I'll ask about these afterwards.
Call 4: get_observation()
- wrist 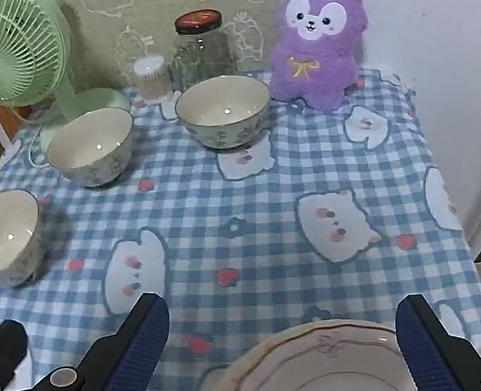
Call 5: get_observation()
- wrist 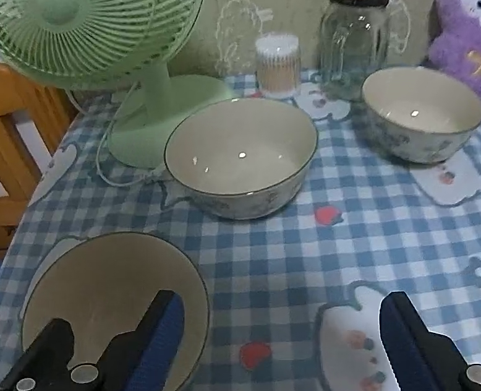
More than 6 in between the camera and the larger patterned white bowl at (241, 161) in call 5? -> yes
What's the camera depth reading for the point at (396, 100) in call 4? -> The estimated depth of the point at (396, 100) in call 4 from the camera is 21.6 in.
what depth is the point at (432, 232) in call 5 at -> Looking through the camera, the point at (432, 232) in call 5 is about 11.8 in away.
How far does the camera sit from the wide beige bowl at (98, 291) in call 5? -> The depth of the wide beige bowl at (98, 291) in call 5 is 9.7 in.
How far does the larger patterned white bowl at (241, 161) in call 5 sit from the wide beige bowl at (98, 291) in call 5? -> Measured point to point, the wide beige bowl at (98, 291) in call 5 and the larger patterned white bowl at (241, 161) in call 5 are 6.8 in apart.
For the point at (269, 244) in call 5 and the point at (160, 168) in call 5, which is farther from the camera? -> Ranking the point at (269, 244) in call 5 and the point at (160, 168) in call 5 by depth, the farther comes out as the point at (160, 168) in call 5.
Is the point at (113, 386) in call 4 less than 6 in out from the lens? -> yes
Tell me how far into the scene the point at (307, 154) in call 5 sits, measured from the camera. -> The point at (307, 154) in call 5 lies at roughly 12.1 in from the camera.
